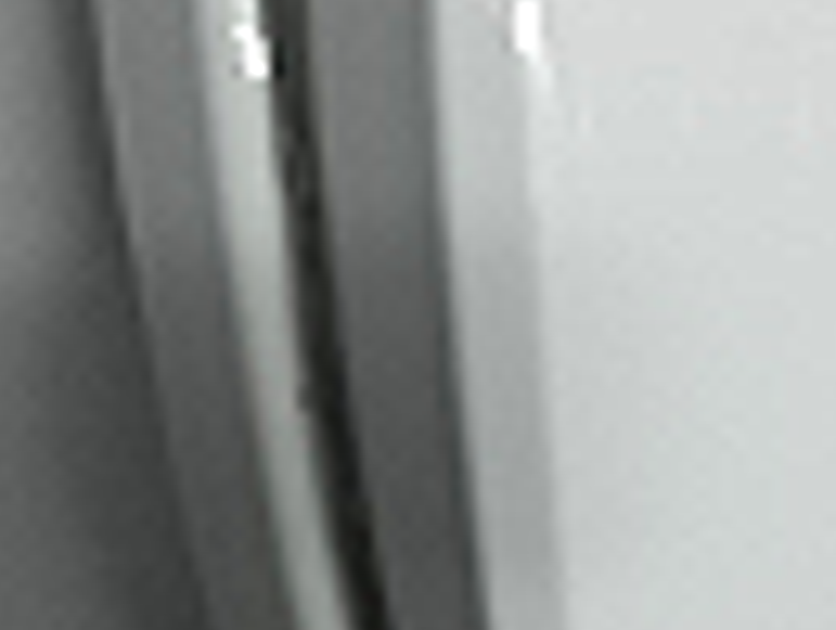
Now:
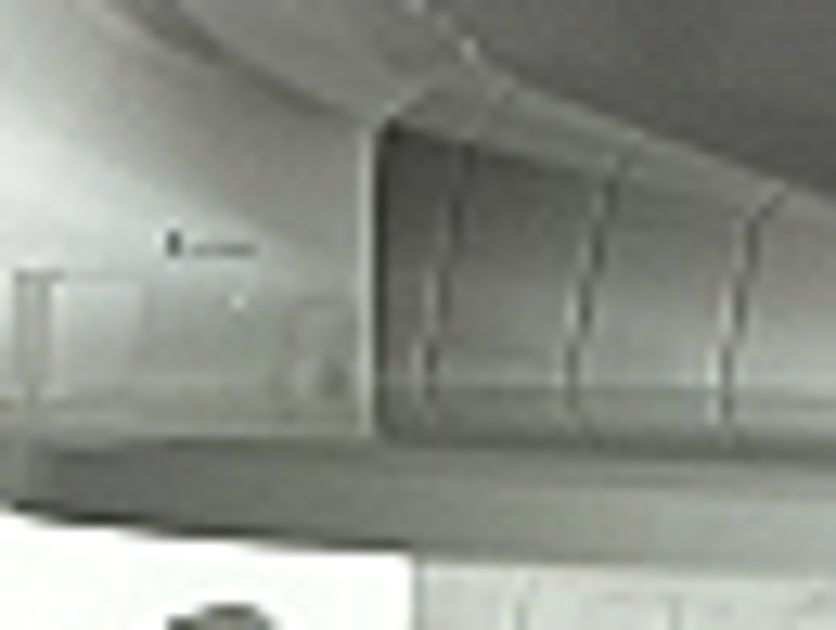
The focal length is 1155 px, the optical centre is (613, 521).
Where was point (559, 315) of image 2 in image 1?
out of view
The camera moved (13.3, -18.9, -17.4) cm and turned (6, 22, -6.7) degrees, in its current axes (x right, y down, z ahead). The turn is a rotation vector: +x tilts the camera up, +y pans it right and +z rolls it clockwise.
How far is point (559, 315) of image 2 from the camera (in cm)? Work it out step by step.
Same point in image 1: out of view, so can't triangulate
Depth ≈ 65.7 cm
